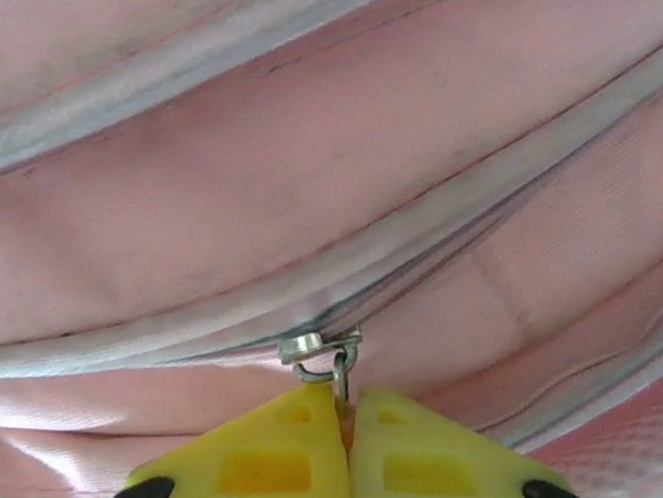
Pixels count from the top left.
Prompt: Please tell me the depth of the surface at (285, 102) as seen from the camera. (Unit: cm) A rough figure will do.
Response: 9 cm

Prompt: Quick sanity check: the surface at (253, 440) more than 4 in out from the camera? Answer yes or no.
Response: no

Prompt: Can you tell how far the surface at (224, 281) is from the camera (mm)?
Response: 95 mm

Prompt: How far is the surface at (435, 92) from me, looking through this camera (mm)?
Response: 88 mm

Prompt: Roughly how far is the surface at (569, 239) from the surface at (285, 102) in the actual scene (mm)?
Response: 56 mm

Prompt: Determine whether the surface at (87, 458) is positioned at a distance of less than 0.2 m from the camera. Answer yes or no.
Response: yes

